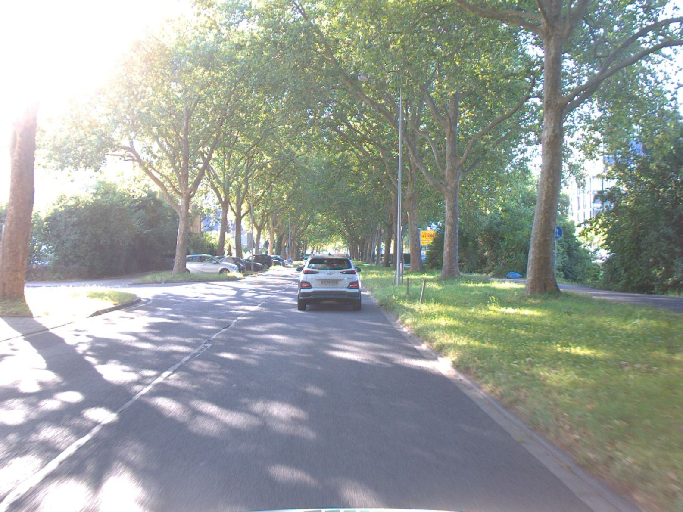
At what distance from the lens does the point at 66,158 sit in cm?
3552

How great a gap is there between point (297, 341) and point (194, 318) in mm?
5287

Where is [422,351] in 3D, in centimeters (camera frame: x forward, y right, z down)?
(1121, 130, 146)

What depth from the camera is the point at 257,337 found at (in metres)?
12.7

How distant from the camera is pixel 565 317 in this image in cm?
1404

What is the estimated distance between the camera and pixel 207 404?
273 inches

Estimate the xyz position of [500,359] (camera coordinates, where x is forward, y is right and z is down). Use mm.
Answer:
(9055, 2054, 1275)

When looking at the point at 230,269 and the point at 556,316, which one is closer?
the point at 556,316

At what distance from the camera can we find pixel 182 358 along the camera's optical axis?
10.1 meters

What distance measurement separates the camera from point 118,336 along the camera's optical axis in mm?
13071

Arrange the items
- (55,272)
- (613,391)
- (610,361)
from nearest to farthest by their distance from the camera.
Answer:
(613,391) → (610,361) → (55,272)

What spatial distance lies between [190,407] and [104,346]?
5.32m

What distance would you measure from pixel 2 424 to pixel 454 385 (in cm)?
490

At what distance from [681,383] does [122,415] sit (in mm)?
5462

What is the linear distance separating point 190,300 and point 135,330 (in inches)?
343

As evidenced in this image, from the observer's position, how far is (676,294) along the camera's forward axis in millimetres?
21066

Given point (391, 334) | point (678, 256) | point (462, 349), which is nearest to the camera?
point (462, 349)

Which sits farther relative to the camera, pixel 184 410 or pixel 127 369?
pixel 127 369

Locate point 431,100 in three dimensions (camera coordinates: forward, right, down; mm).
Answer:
(35188, 4508, -7490)

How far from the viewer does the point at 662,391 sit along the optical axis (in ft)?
22.1

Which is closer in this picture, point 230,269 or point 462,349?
point 462,349

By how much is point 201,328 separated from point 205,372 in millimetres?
5524

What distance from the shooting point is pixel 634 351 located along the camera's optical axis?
9.41 meters
